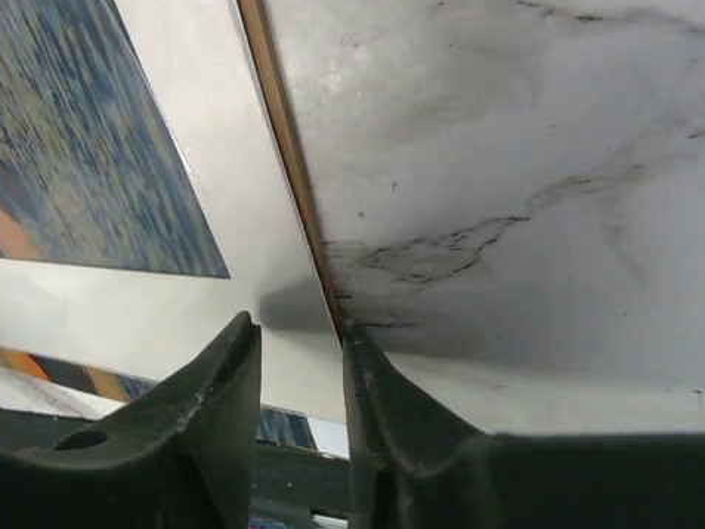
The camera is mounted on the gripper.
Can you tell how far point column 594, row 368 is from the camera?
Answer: 129 mm from the camera.
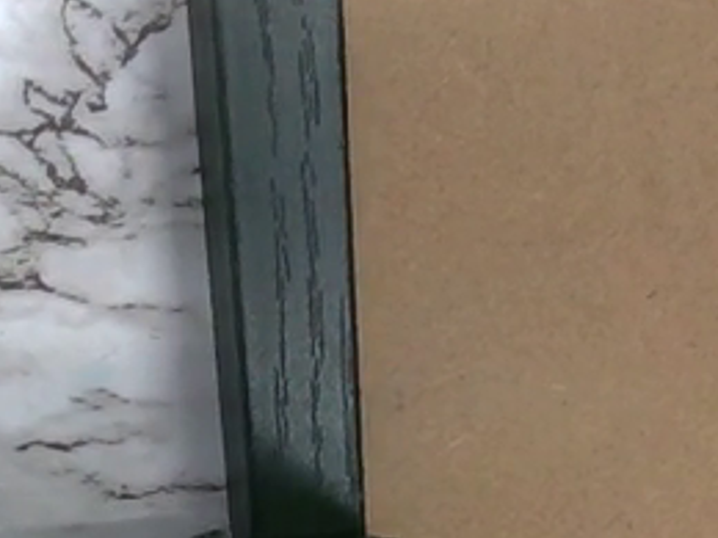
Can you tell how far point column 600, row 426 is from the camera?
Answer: 160 mm from the camera.
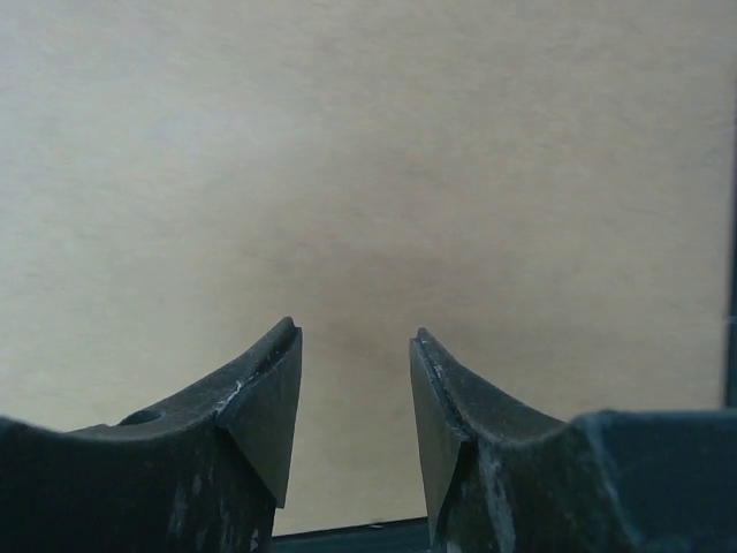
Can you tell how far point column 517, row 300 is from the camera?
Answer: 226 mm from the camera.
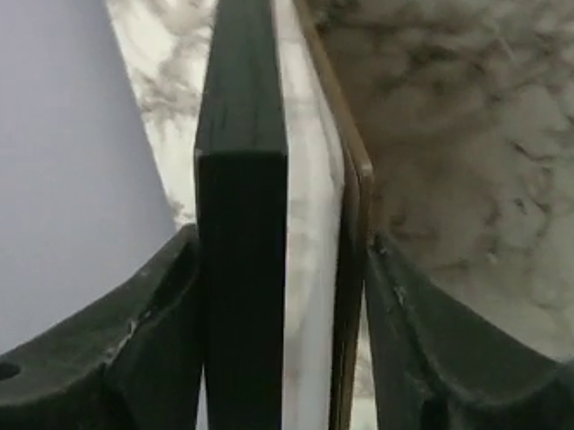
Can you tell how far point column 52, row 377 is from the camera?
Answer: 75 mm from the camera.
